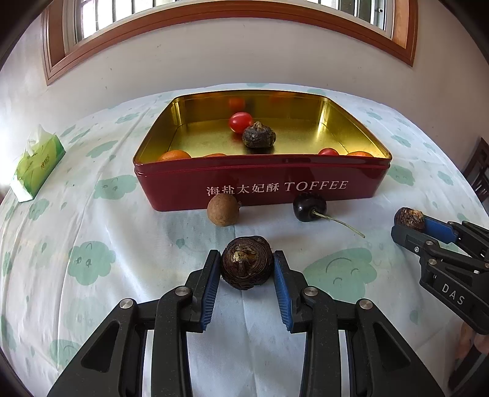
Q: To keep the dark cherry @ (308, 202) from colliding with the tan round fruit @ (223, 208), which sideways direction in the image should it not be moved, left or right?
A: Left
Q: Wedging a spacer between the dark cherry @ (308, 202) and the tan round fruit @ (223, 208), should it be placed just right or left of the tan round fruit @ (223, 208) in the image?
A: Right
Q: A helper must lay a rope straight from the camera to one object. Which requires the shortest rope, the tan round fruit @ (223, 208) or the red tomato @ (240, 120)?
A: The tan round fruit
